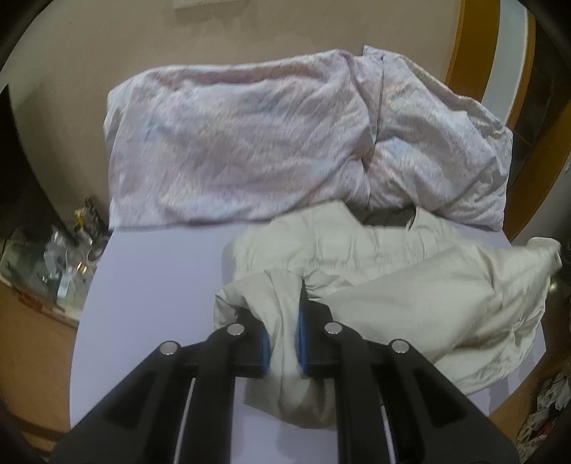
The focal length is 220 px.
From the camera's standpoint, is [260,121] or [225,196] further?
[225,196]

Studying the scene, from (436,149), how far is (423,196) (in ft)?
0.40

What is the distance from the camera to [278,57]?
346 mm

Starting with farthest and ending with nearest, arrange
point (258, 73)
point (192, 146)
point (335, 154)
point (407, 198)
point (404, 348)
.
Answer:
1. point (407, 198)
2. point (335, 154)
3. point (192, 146)
4. point (258, 73)
5. point (404, 348)

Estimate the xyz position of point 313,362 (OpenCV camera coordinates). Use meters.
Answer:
(0.010, 0.045, 0.067)

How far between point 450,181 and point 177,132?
61.5 centimetres

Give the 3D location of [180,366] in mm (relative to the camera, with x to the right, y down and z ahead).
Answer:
(-38, 48, 62)

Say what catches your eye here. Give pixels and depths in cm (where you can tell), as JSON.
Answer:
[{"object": "wooden floor", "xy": [32, 357]}, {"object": "pale lavender bed sheet", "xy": [153, 286], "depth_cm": 32.6}, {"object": "cream puffer jacket", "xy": [410, 282]}, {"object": "crumpled pinkish-white duvet", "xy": [250, 143], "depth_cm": 35.8}]

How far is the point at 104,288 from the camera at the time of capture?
0.30m

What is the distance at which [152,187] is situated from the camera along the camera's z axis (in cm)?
37.7

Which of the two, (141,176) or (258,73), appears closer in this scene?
(258,73)

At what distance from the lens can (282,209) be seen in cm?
42.5

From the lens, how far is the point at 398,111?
362 millimetres

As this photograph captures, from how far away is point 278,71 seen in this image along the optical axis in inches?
12.20

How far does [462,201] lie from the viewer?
0.45 metres

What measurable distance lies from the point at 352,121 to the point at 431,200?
0.911ft

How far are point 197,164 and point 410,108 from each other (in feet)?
1.48

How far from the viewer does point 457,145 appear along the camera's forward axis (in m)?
0.36
